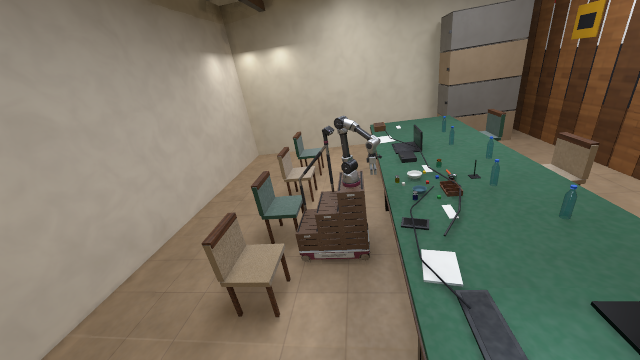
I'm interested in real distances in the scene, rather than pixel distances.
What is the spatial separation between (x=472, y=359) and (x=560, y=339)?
0.394m

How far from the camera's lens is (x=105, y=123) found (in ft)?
9.381

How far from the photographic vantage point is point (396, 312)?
205.0 centimetres

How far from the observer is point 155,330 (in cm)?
224.4

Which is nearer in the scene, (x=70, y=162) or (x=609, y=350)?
(x=609, y=350)

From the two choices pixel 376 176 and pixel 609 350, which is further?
pixel 376 176

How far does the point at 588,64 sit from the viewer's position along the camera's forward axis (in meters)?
3.777

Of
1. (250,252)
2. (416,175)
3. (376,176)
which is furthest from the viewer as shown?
(376,176)

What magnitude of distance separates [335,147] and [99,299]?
17.355 feet

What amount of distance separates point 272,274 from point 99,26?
138.44 inches

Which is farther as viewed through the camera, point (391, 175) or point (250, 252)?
point (391, 175)

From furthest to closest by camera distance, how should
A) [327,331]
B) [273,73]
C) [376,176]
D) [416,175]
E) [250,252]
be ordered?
1. [273,73]
2. [376,176]
3. [416,175]
4. [250,252]
5. [327,331]

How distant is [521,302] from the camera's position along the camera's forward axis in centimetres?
121.2

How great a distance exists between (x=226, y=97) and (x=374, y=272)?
16.220 feet

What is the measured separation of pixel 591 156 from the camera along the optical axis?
251.5 cm

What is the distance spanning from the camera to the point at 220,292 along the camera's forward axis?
2.541 m

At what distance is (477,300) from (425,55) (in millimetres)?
5612

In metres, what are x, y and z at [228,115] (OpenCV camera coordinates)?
(-2.085, -1.469, 5.559)

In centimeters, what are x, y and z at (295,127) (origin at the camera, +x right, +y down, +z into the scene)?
(-65.4, -140.2, 651.5)

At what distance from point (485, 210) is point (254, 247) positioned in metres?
2.055

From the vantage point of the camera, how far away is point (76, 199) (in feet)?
8.238

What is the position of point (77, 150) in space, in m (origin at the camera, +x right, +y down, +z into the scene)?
(-2.540, -0.309, 2.556)

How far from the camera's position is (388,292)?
2237 mm
